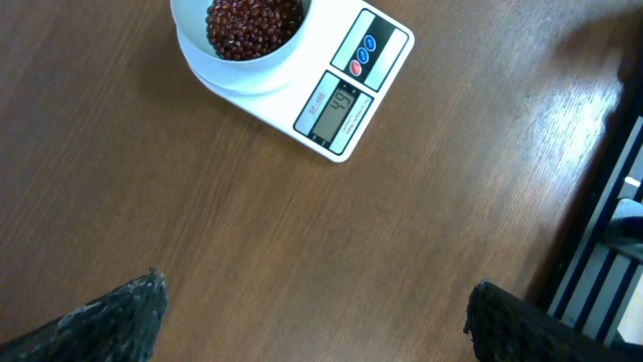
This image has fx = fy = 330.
[request] distance gripper fingertips→the small white digital scale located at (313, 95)? I need it in cm. No need to be exact. Say it as you would aloud.
[reply] Twenty-five centimetres.
